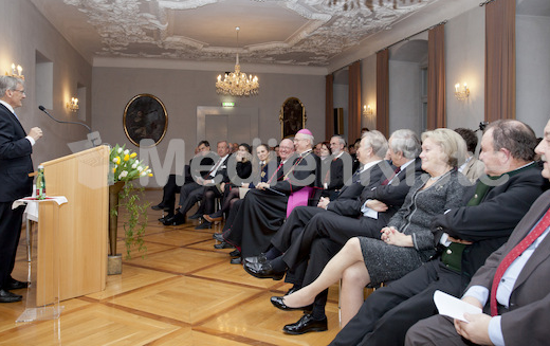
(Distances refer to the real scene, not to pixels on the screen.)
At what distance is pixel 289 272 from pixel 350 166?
7.75 feet

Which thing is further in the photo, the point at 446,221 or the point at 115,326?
the point at 115,326

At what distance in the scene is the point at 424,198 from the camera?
2.53 meters

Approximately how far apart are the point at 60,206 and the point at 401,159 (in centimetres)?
257

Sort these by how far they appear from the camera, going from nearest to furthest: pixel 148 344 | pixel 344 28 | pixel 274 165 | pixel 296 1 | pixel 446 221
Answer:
pixel 446 221
pixel 148 344
pixel 274 165
pixel 296 1
pixel 344 28

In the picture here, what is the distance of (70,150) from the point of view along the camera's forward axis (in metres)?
10.3

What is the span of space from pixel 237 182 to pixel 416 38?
4.93 metres

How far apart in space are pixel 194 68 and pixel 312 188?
978cm

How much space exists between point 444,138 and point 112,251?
128 inches

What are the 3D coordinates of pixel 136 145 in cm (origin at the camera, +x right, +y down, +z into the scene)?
(-411, -82, 1335)

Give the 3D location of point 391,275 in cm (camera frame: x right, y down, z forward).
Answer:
(65, 57, 246)

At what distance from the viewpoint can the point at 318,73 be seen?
46.6 ft

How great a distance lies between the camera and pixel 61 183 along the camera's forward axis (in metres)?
3.45

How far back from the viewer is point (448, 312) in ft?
5.08

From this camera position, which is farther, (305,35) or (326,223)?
(305,35)

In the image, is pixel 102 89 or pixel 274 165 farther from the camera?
pixel 102 89

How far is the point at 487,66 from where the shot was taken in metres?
7.00

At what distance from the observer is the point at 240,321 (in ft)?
10.0

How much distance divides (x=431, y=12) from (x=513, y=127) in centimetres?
716

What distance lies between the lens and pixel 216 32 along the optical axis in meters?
10.3

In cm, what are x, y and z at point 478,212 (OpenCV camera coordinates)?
(92, 18, 197)

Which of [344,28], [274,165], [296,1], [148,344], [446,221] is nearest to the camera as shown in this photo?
[446,221]

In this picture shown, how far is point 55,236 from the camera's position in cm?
332
